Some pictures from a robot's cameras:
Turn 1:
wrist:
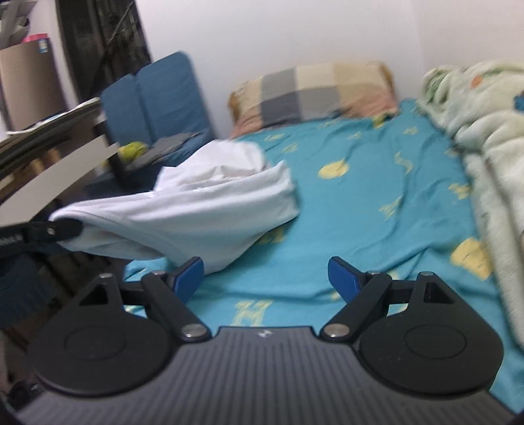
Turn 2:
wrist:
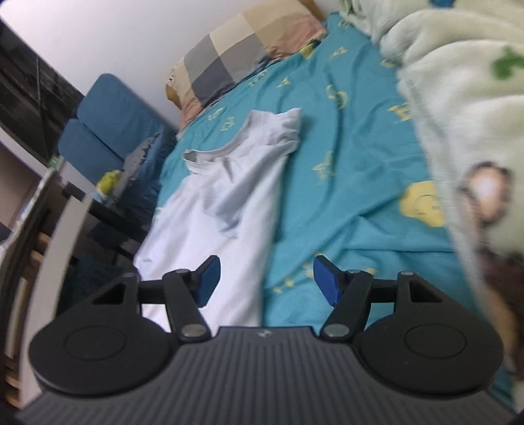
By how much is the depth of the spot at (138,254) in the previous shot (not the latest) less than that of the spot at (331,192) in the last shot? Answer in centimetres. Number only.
8.7
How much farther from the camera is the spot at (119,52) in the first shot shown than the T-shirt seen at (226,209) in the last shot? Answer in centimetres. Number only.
86.5
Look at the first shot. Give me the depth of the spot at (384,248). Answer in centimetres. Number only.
29.5
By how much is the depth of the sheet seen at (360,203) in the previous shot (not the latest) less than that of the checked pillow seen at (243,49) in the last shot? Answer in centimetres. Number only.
40.5
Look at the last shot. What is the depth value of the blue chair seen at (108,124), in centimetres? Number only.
117.9
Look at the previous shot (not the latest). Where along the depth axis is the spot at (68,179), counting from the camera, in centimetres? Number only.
54.5
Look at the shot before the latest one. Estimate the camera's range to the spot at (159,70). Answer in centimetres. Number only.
118.8
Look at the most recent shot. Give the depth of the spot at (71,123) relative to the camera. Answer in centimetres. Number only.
107.8
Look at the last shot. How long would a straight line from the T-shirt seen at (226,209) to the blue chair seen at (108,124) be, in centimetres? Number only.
126.9
